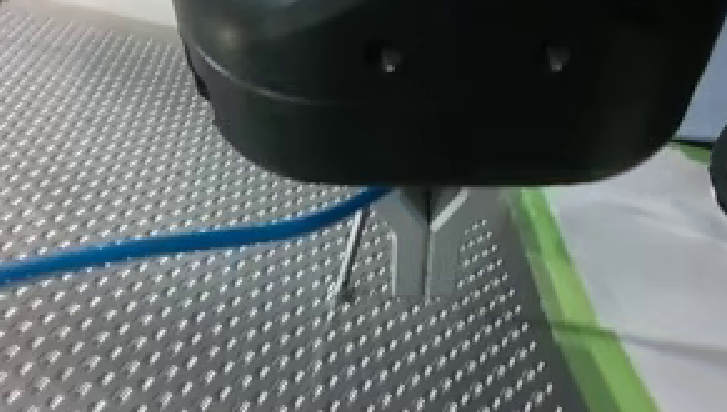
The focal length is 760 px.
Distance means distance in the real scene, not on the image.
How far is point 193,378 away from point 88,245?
133 millimetres

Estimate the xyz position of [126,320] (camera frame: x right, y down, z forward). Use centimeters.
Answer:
(-13.5, 6.6, 43.2)

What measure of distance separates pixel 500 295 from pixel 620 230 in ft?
0.725

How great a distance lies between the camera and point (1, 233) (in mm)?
473

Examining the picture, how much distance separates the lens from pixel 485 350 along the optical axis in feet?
1.606

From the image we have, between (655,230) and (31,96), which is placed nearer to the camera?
(31,96)

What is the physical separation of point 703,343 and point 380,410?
0.946 ft

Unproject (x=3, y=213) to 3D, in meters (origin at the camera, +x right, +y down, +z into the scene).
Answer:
(-0.231, 0.005, 0.492)

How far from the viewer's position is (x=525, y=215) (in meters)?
0.677

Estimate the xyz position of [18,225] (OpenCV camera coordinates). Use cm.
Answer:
(-21.8, 1.3, 48.4)

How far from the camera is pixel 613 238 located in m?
0.695

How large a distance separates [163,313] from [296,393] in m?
0.097

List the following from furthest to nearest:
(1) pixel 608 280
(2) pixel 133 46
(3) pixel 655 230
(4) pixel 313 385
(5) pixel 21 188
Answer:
(2) pixel 133 46 → (3) pixel 655 230 → (1) pixel 608 280 → (5) pixel 21 188 → (4) pixel 313 385

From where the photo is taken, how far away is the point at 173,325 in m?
0.440

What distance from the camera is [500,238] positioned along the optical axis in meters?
0.629

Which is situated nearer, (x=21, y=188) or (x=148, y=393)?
(x=148, y=393)

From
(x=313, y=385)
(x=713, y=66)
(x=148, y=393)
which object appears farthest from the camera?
(x=713, y=66)

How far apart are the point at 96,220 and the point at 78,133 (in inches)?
4.98

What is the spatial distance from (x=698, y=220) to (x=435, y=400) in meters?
0.511

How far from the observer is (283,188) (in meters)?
0.611

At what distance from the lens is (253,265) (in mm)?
507

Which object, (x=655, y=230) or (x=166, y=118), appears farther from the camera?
(x=655, y=230)

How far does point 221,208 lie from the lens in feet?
1.841
